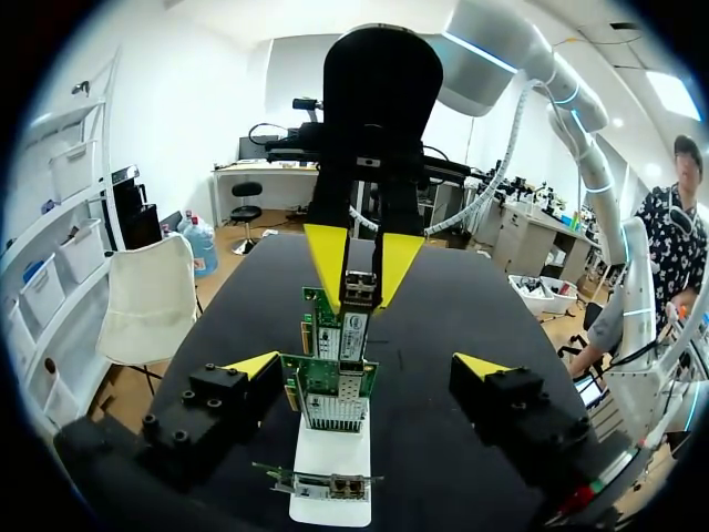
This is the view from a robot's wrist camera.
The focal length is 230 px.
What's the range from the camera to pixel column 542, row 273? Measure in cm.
Pixel column 542, row 273 sits about 180.1 centimetres away.
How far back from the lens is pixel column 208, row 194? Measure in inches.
It's roughly 84.6 inches from the lens.
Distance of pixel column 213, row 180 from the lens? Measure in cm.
Somewhere near 215.4 centimetres.
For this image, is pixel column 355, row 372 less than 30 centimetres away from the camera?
Yes
